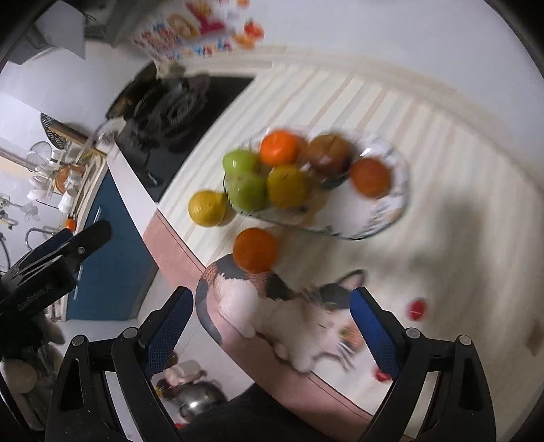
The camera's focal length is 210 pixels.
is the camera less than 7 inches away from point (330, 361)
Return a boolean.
false

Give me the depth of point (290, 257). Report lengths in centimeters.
29.4 centimeters

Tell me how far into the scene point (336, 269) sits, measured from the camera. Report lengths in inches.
10.4 inches

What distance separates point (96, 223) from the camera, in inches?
4.6 inches

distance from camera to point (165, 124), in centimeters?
50.3 centimeters

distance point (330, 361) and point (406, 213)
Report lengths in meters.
0.224 meters

